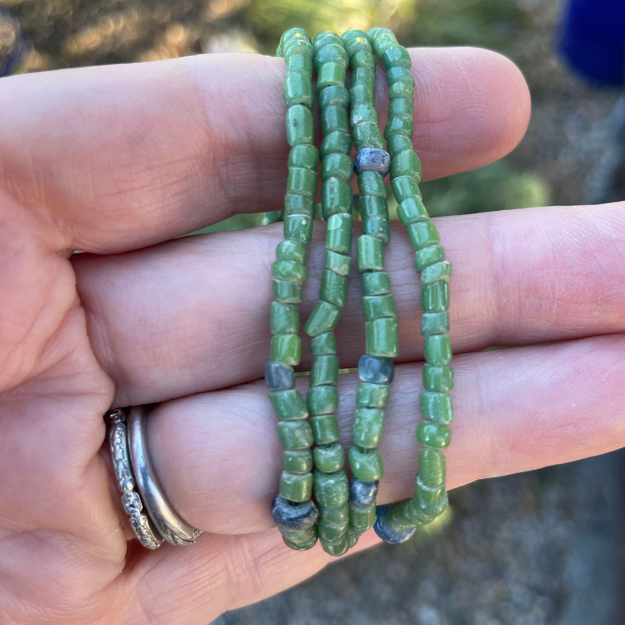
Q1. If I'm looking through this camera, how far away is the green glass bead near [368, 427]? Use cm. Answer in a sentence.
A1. The green glass bead near [368, 427] sits 11.7 cm from the camera.

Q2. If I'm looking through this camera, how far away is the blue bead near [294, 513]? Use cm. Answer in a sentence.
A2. The blue bead near [294, 513] sits 11.8 cm from the camera.

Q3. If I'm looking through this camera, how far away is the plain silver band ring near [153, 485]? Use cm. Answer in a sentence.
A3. The plain silver band ring near [153, 485] sits 12.1 cm from the camera.

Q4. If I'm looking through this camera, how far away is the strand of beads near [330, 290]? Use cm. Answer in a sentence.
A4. The strand of beads near [330, 290] sits 11.9 cm from the camera.

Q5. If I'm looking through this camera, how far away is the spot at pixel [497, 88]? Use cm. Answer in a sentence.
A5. The spot at pixel [497, 88] sits 12.5 cm from the camera.

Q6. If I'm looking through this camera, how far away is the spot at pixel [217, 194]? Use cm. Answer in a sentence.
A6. The spot at pixel [217, 194] sits 12.6 cm from the camera.

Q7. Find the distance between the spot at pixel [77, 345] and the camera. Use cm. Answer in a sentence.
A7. In this image, the depth of the spot at pixel [77, 345] is roughly 11.9 cm.

